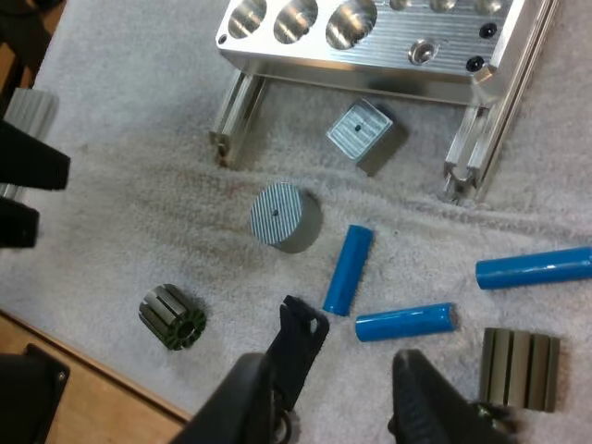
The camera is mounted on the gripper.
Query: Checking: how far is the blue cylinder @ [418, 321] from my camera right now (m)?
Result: That's 0.357 metres.
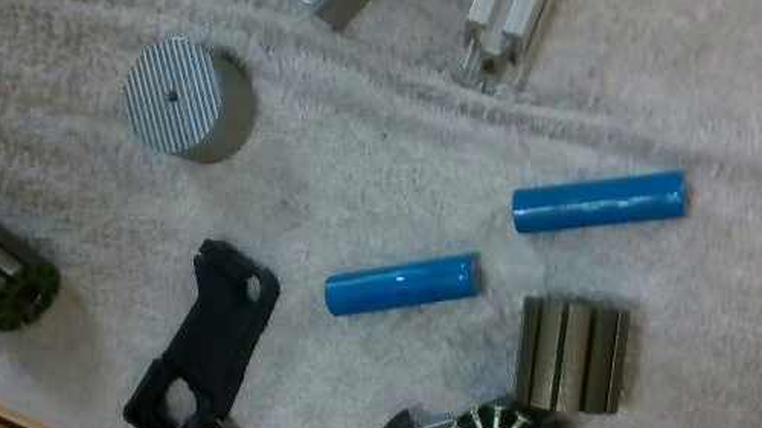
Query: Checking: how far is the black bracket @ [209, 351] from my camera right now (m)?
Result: That's 0.413 metres.
